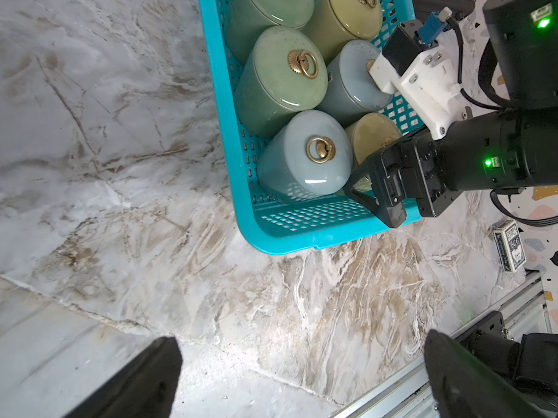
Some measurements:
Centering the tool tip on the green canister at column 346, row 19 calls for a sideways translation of 5 cm right.
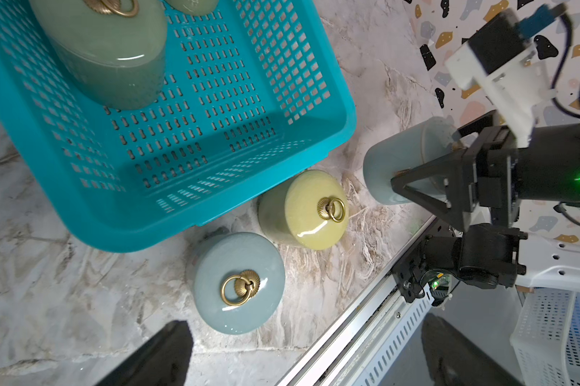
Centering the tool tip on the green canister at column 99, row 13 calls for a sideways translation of 14 cm left.
